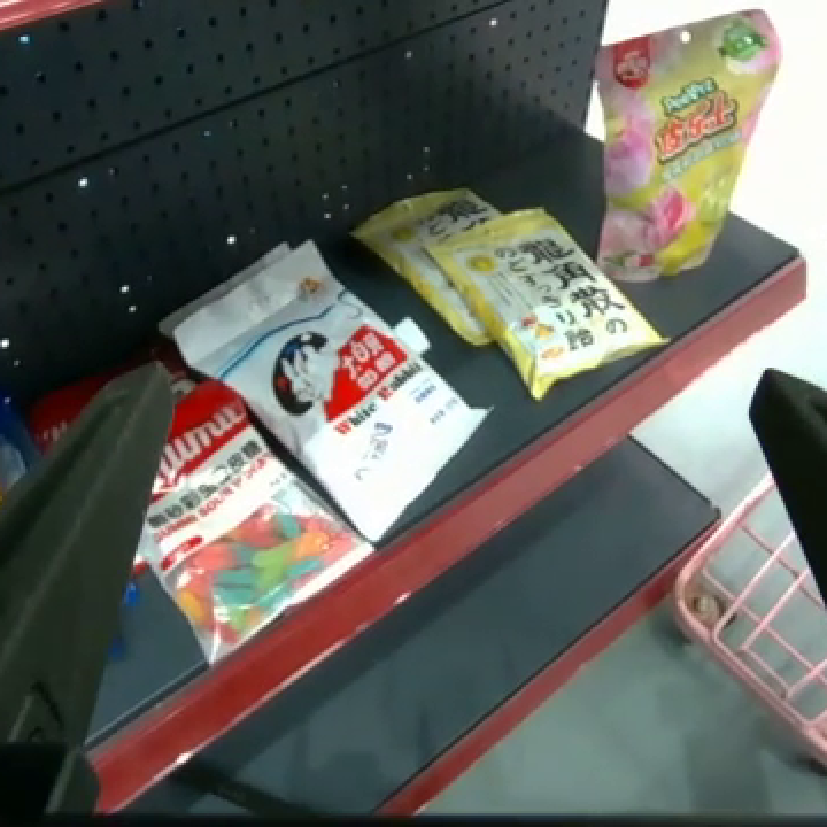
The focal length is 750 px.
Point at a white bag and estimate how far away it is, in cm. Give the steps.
Location: (336, 387)
Edges: (234, 288), (430, 479)
Span in pixels = sqrt((430 - 234)^2 + (479 - 288)^2) = 274 px
Physical span: about 20.8 cm
Distance = focal length * physical span / span in pixels = 750 * 20.8 / 274 = 56.9 cm
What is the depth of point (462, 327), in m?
0.623
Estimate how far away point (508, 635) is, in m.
0.854
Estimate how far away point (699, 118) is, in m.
0.592
